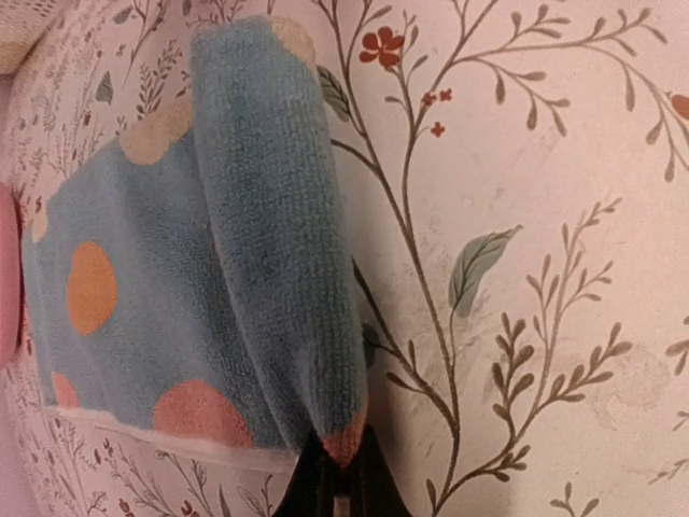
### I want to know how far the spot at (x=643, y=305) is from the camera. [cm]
7 cm

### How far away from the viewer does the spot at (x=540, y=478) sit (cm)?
8 cm

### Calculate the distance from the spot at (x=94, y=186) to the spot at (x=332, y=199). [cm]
12 cm

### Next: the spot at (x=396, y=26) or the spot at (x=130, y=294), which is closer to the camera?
the spot at (x=396, y=26)

